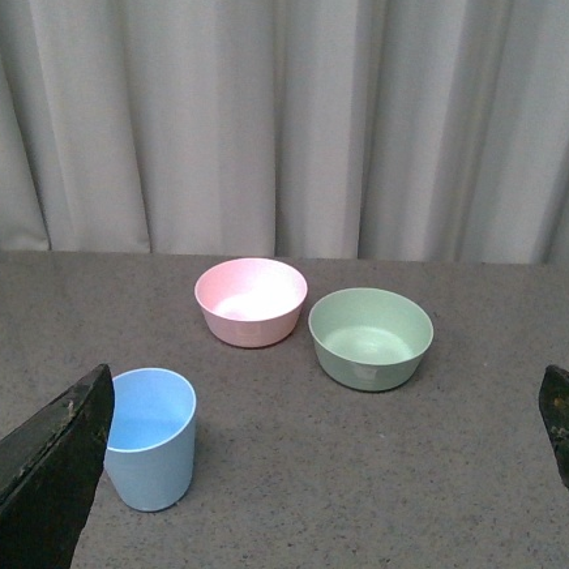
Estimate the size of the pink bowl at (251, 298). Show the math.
Real size ≈ 11.2 cm
Edges: (199, 302), (302, 302)
Size in pixels = 302 - 199 = 103 px
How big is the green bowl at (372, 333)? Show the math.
Real size ≈ 11.4 cm
Edges: (313, 339), (431, 339)
Size in pixels = 431 - 313 = 118 px
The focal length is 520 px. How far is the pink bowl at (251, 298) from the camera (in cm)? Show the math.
Depth = focal length · real size / size in pixels = 520 · 11.2 / 103 = 56.5 cm
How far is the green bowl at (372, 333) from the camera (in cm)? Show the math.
Depth = focal length · real size / size in pixels = 520 · 11.4 / 118 = 50.2 cm
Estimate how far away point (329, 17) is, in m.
0.560
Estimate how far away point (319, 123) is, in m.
0.625
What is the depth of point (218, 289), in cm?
59.6
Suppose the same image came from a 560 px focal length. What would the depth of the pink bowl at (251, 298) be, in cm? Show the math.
Depth = focal length · real size / size in pixels = 560 · 11.2 / 103 = 60.9 cm
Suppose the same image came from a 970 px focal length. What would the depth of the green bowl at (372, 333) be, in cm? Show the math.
Depth = focal length · real size / size in pixels = 970 · 11.4 / 118 = 93.7 cm
